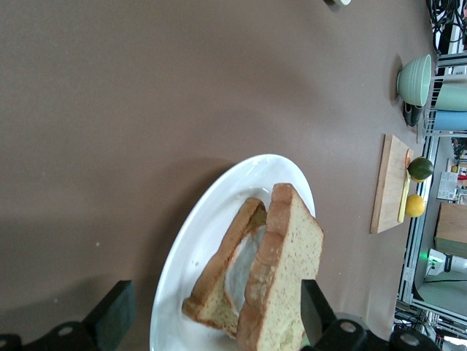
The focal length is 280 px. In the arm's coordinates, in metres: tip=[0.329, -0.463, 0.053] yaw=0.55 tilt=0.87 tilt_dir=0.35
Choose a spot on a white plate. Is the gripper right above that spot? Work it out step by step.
White plate: at (253, 177)
Going straight down, the gripper lands at: (178, 264)
Offset right in the picture: about 0.084 m
Offset up in the picture: about 0.043 m
Picture right, in the arm's axes = (cos(yaw), sin(yaw)) = (cos(0.55), sin(0.55)) = (0.853, 0.523)
Picture up, in the arm's axes = (-sin(yaw), cos(yaw)) = (-0.523, 0.853)
Move = offset right * picture right + offset up * picture up = 0.084 * (0.853, 0.523) + 0.043 * (-0.523, 0.853) = (0.049, 0.081) m
Target = tip + move = (0.329, -0.463) + (0.049, 0.081) = (0.378, -0.382) m
Distance to move = sqrt(0.049^2 + 0.081^2) = 0.095 m
Lined up (within 0.02 m)? 0.095 >= 0.02, so no
